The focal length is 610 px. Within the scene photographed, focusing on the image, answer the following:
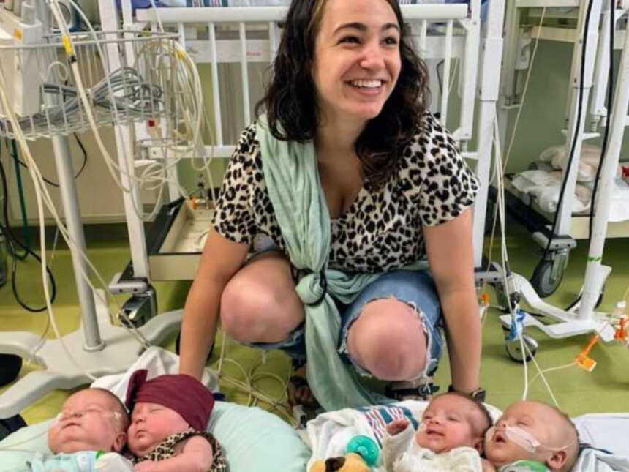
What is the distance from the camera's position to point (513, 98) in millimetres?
2162

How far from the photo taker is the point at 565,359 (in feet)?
5.18

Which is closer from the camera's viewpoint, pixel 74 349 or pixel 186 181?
pixel 74 349

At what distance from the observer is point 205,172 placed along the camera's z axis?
68.0 inches

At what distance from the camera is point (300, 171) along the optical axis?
1.19 meters

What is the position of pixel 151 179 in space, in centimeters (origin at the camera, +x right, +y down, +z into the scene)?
(-39, -14, 148)

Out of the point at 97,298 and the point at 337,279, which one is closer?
the point at 337,279

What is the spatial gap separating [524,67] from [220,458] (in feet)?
5.65

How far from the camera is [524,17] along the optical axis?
6.88 ft

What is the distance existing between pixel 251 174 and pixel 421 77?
0.38 metres

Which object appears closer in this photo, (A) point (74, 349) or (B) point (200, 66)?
(A) point (74, 349)

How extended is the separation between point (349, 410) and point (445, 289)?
0.30 meters

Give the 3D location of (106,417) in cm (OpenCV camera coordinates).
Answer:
(-34, 30, 102)

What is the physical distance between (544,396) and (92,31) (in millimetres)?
1243

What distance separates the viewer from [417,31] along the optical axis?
1474 millimetres

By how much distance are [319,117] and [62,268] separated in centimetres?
136

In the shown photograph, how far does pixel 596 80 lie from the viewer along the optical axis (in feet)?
5.25

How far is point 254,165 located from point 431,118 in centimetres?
36

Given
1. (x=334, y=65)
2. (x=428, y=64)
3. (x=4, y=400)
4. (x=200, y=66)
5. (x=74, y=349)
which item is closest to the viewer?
(x=334, y=65)

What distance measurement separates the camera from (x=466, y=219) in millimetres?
1157

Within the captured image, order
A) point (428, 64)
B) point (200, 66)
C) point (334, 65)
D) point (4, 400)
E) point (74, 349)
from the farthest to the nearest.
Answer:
point (200, 66) → point (428, 64) → point (74, 349) → point (4, 400) → point (334, 65)

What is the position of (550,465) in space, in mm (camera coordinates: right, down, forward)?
(379, 369, 985)

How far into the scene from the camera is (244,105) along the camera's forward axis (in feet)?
4.83
